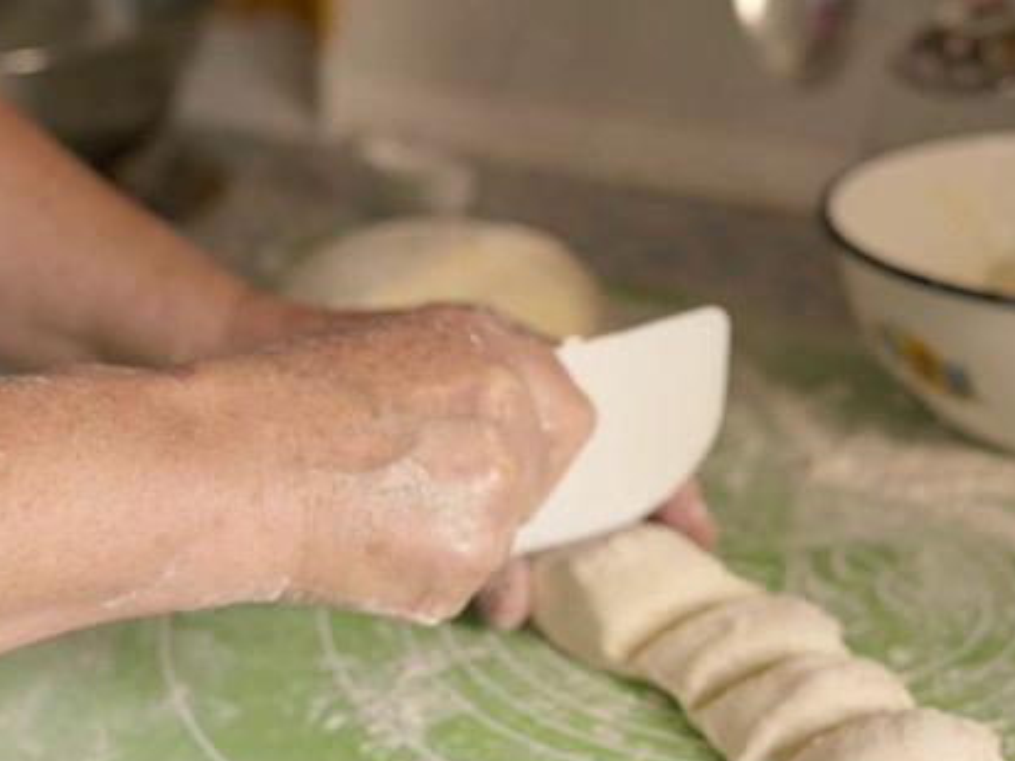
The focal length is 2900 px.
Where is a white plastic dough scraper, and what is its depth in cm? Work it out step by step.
Pixel: (636, 424)
Opposite edges: (530, 552), (713, 306)
Apparent size = √((713 − 530)² + (552 − 306)²) = 307 px
Actual size ≈ 10.5 cm
Distance from the camera = focal length × actual size / apparent size = 2900 × 10.5 / 307 = 99.2 cm
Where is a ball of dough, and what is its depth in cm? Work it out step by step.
Pixel: (454, 272)
Opposite edges: (296, 264), (599, 284)
Apparent size = √((599 − 296)² + (284 − 264)²) = 304 px
Actual size ≈ 12.4 cm
Distance from the camera = focal length × actual size / apparent size = 2900 × 12.4 / 304 = 118.3 cm
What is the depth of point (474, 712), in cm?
97.4
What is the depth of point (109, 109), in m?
1.328
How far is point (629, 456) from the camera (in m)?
0.998
